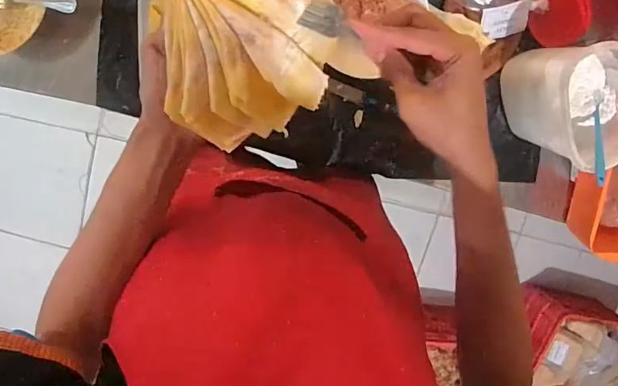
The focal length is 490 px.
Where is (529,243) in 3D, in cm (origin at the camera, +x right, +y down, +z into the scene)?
(92.1, 20.8, 187.7)

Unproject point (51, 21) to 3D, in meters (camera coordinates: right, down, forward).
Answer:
(-0.343, -0.235, 0.566)

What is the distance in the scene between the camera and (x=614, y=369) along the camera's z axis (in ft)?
5.696

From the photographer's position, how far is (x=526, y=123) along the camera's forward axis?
0.685 m

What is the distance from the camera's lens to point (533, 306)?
1903 millimetres

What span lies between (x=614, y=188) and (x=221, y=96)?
70.2 centimetres

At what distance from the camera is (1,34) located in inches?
21.29

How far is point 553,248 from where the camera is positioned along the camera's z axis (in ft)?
6.201

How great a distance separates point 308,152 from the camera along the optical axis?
758 millimetres

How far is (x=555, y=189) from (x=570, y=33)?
0.277 meters

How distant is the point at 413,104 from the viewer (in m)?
0.360

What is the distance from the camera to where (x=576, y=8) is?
719mm

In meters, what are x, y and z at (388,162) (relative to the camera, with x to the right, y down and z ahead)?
(0.117, -0.044, 0.706)

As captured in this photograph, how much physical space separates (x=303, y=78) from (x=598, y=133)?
483 mm

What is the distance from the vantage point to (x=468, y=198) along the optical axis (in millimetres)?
385
